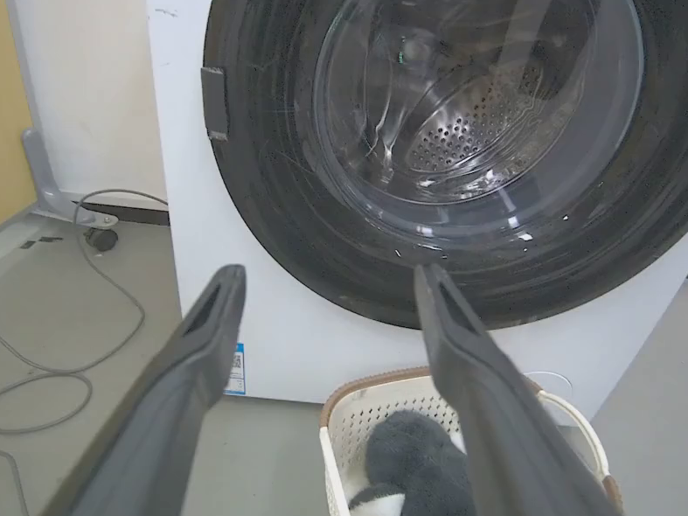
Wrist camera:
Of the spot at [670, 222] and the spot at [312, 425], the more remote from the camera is the spot at [312, 425].
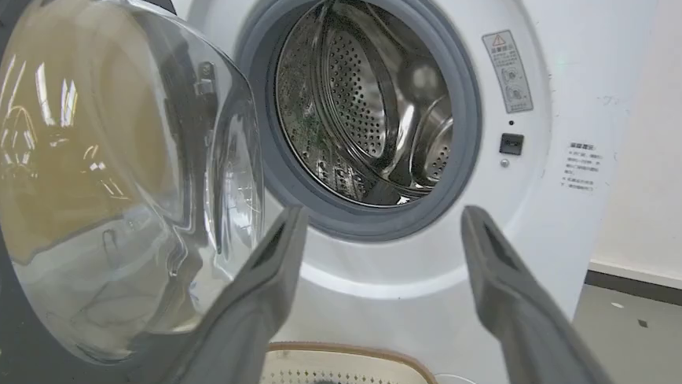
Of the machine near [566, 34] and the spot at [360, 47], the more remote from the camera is the spot at [360, 47].
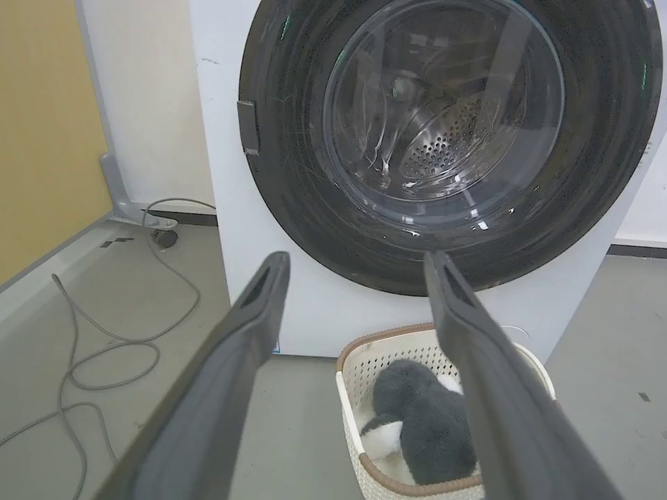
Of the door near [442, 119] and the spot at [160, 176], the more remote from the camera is the spot at [160, 176].
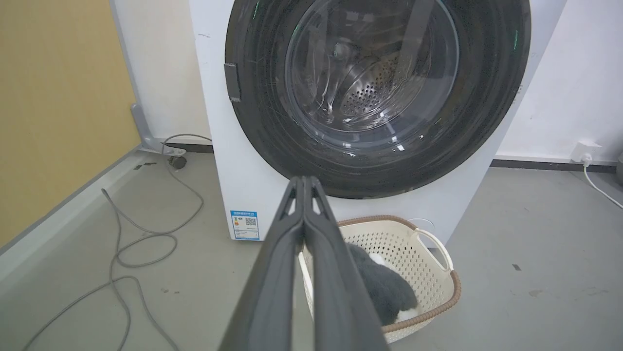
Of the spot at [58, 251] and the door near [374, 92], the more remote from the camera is the spot at [58, 251].
